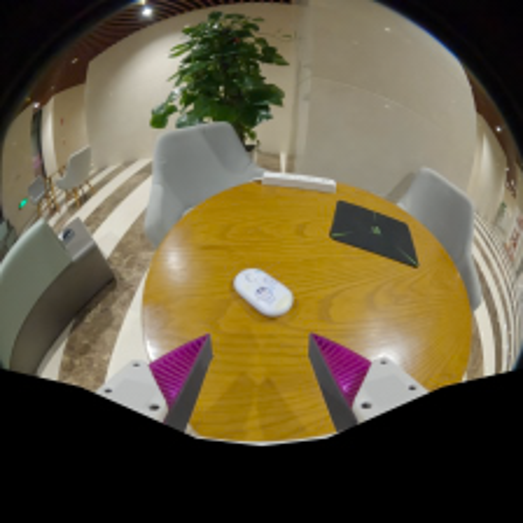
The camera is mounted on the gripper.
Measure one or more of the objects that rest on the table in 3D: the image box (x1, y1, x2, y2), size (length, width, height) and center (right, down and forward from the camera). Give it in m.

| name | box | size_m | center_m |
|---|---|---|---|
| white computer mouse | [233, 269, 294, 318] | [0.100, 0.052, 0.028] | [0.001, 0.052, 0.323] |

